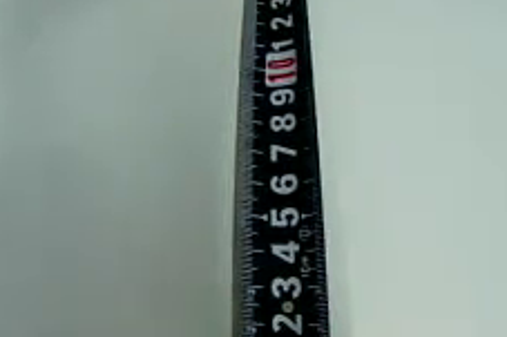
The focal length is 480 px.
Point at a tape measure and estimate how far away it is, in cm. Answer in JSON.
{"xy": [284, 324], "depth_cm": 11.5}
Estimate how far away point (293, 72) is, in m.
0.149
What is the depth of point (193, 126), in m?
0.159
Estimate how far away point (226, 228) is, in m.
0.145
